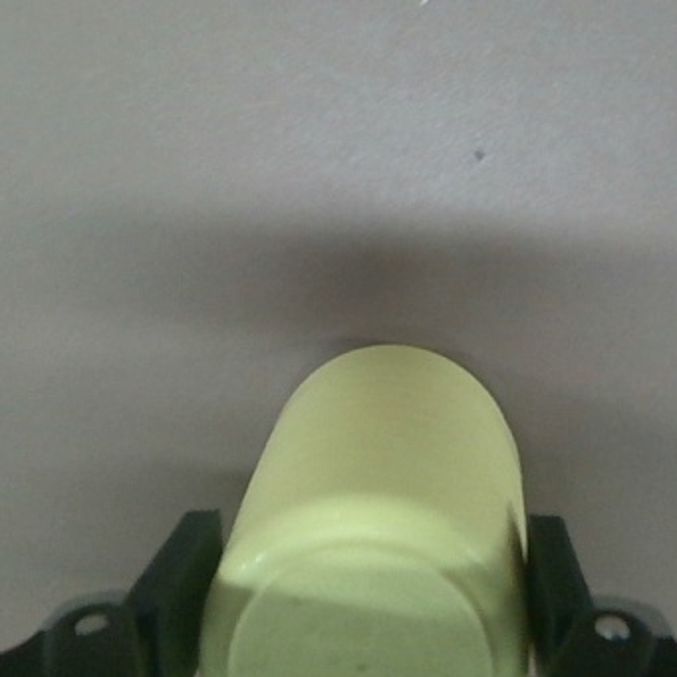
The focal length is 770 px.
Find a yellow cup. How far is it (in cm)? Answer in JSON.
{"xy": [366, 616], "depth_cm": 12.5}
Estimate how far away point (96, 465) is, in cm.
21.5
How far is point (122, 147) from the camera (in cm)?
20.8
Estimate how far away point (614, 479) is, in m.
0.21
